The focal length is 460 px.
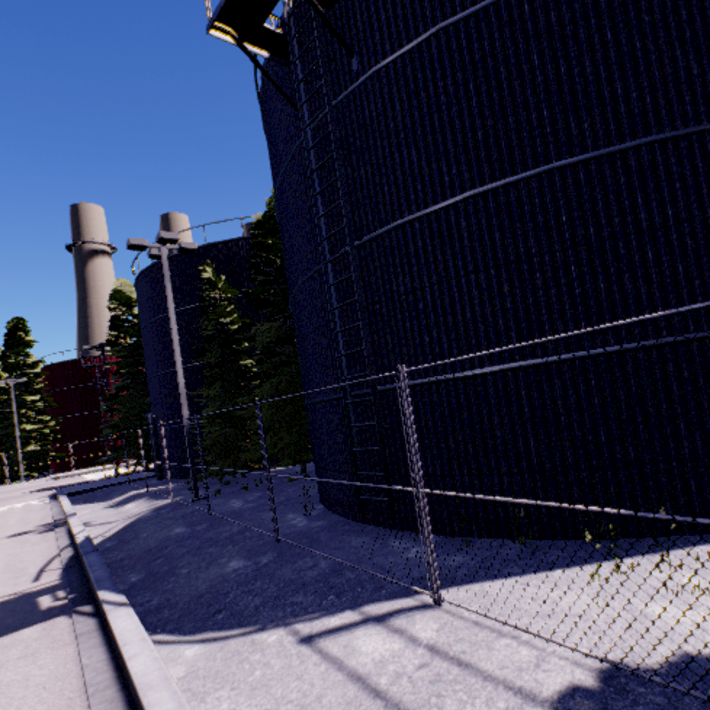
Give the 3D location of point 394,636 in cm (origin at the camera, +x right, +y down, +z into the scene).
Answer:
(48, 337, 539)

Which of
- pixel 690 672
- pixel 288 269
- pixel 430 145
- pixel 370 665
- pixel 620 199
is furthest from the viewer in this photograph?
pixel 288 269

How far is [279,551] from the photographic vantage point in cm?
949

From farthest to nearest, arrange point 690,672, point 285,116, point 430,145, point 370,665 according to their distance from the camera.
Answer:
point 285,116, point 430,145, point 370,665, point 690,672

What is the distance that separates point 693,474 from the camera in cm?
656

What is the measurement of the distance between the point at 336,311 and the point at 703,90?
729cm

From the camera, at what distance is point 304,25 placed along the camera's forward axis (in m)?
10.4

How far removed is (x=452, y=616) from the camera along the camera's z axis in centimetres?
548

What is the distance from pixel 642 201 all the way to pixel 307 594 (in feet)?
26.4

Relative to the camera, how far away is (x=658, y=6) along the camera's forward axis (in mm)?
7094

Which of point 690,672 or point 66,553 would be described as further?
point 66,553

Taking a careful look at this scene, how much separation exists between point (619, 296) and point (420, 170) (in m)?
4.23

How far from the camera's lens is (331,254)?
1074 centimetres

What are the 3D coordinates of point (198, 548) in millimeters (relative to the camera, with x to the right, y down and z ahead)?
(-3716, 4663, 11295)

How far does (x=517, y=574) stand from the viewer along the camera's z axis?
20.7 feet

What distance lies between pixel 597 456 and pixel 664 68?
20.0 ft

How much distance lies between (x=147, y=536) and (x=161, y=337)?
50.9 ft

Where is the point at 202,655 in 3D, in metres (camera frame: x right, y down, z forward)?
(-2.06, 4.12, 6.36)

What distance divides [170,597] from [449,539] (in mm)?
5324

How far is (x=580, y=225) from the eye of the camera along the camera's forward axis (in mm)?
7293

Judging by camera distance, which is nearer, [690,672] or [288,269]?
[690,672]

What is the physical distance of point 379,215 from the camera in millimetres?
9445

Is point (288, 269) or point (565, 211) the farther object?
point (288, 269)
